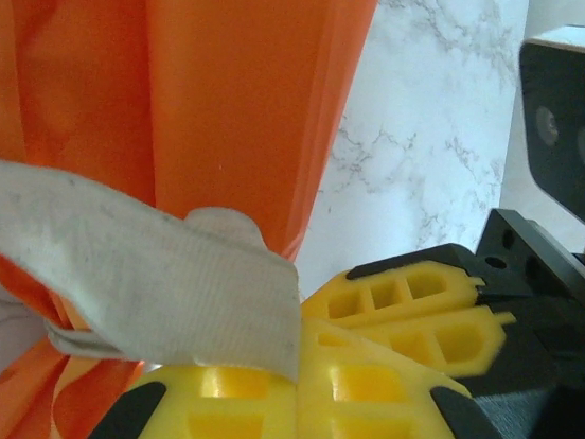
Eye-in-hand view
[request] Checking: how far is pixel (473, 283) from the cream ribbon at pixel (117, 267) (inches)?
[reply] 3.6 in
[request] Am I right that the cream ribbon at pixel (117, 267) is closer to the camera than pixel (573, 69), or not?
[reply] Yes
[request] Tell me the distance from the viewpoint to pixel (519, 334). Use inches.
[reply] 3.7 in
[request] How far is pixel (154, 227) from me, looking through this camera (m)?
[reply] 0.061 m
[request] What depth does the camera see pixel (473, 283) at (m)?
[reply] 0.112 m
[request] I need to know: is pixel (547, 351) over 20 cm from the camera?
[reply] No
